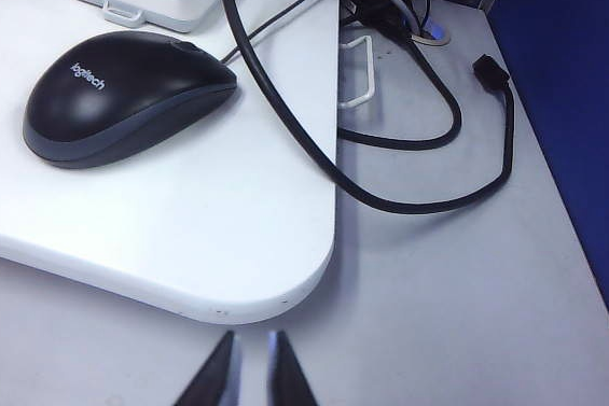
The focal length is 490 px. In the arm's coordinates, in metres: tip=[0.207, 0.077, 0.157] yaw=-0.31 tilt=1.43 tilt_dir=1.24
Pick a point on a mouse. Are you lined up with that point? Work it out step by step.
Mouse: at (123, 97)
Going straight down, the gripper lands: below the image
Offset right in the image ~ -0.064 m
Offset up in the image ~ 0.128 m
Image right, in the arm's axes = (cos(yaw), sin(yaw)) = (cos(-0.31), sin(-0.31)) = (0.952, -0.305)
Image up, in the arm's axes = (-sin(yaw), cos(yaw)) = (0.305, 0.952)
Move = offset right * image right + offset up * image up = -0.064 * (0.952, -0.305) + 0.128 * (0.305, 0.952) = (-0.022, 0.141) m
Goal = tip + move = (0.207, 0.077) + (-0.022, 0.141) = (0.185, 0.218) m
Length of the move = sqrt((-0.022)**2 + 0.141**2) = 0.143 m
Lined up (within 0.02 m)? 0.143 >= 0.02, so no
